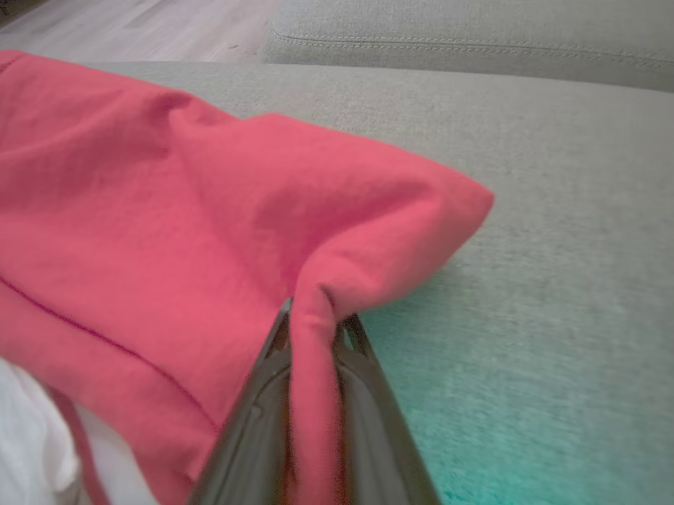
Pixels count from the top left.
Question: Compute the depth of the point at (41, 206) in camera coordinates. No need to be exact.
Answer: 12 centimeters

Question: Which is the more distant of the point at (442, 149) and the red garment at (142, 232)?
Answer: the point at (442, 149)

Question: I need to know which of the point at (258, 408) and the point at (628, 52) is farther from the camera.
Answer: the point at (628, 52)

Question: Camera distance of the point at (75, 384)? No need to be exact.
Answer: 8 centimeters

